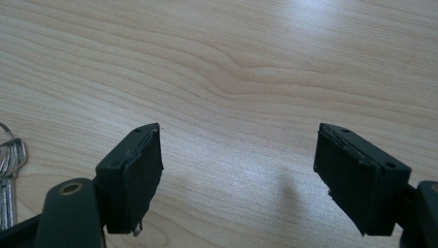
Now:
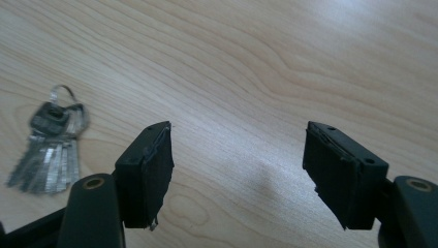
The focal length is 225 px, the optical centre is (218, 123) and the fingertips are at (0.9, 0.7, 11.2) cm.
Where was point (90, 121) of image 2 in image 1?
[29, 155]
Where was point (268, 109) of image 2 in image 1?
[223, 110]
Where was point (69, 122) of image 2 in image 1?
[3, 160]
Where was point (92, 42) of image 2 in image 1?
[32, 74]
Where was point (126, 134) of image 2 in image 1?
[71, 163]
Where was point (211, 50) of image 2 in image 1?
[157, 61]
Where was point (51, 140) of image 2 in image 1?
out of view
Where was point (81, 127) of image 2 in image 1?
[17, 163]
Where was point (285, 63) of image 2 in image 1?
[236, 62]
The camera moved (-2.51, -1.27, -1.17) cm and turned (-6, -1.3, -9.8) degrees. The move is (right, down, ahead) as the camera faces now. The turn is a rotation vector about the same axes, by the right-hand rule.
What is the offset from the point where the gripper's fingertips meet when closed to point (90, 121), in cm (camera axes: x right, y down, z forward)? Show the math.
In image 1: (29, 155)
Lens distortion: small
Without the rotation = (29, 155) rotated by (6, 1.3, 9.8) degrees = (37, 100)
Shift in x = 37 - 90 = -53 px
Pixels from centre = 37 - 218 = -181 px
Depth = (focal length · move right - pixels from centre · move ahead) / shift = (225 · (-2.51) - (-181) · (-1.17)) / (-53) = (-564.75 - 211.77) / (-53) = -776.52 / (-53) = 14.7 cm
Right of the camera = (x - centre x) · depth / focal length = (90 - 218) · 14.7 / 225 = -8.4 cm
Down from the camera = (y - centre y) · depth / focal length = (121 - 123) · 14.7 / 225 = -0.1 cm
Offset = (right, down, depth) - fingertips = (-8.4, -0.1, 14.7) - (0.9, 0.7, 11.2) = (-9.3, -0.8, 3.5) cm
Between the fingers? no
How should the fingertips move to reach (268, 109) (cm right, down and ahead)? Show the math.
In image 1: (223, 110)
Lens distortion: small
Without the rotation = (223, 110) rotated by (6, 1.3, 9.8) degrees = (232, 88)
Shift in x = 232 - 268 = -36 px
Pixels from centre = 232 - 218 = 14 px
Depth = (focal length · move right - pixels from centre · move ahead) / shift = (225 · (-2.51) - 14 · (-1.17)) / (-36) = (-564.75 - (-16.38)) / (-36) = -548.37 / (-36) = 15.2 cm
Right of the camera = (x - centre x) · depth / focal length = (268 - 218) · 15.2 / 225 = 3.4 cm
Down from the camera = (y - centre y) · depth / focal length = (109 - 123) · 15.2 / 225 = -0.9 cm
Offset = (right, down, depth) - fingertips = (3.4, -0.9, 15.2) - (0.9, 0.7, 11.2) = (2.5, -1.6, 4.0) cm
Between the fingers? no
